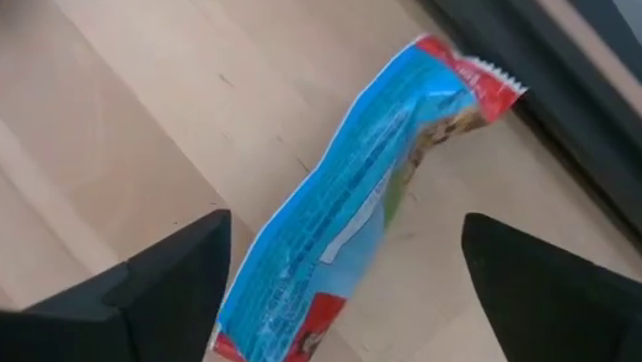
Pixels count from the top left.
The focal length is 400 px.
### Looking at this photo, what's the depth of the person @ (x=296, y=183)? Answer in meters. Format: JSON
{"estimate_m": null}

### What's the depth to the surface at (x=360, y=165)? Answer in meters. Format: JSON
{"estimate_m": 0.118}

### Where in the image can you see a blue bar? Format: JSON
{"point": [352, 207]}

